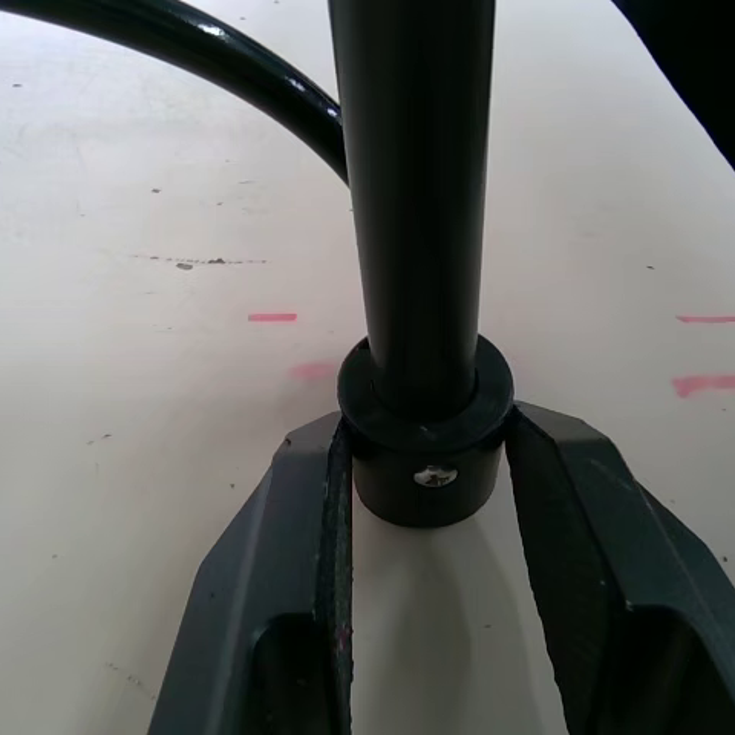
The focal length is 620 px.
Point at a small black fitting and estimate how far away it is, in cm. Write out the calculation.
Pixel: (423, 473)
Edges: (350, 435), (500, 431)
Span in the image = sqrt((500 - 350)^2 + (435 - 431)^2) = 150 px
Physical span ≈ 2.2 cm
Distance = focal length * physical span / span in the image = 620 * 2.2 / 150 = 9.1 cm
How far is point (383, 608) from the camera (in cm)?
9.7
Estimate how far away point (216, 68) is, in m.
0.08
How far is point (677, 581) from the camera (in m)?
0.06
